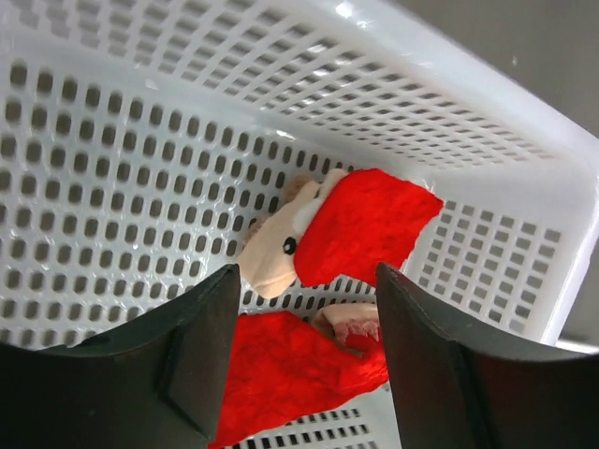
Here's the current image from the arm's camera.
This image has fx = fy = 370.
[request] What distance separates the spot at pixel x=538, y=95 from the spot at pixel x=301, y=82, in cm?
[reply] Straight line: 26.7 centimeters.
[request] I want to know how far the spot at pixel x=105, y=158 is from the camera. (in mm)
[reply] 179 millimeters from the camera.
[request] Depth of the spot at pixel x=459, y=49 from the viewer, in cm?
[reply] 13.2 centimeters or so.
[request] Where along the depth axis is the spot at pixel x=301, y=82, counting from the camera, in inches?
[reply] About 6.2 inches from the camera.
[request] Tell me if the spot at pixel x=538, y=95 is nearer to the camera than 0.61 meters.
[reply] Yes.
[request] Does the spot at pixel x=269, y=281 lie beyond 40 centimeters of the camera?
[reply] No.
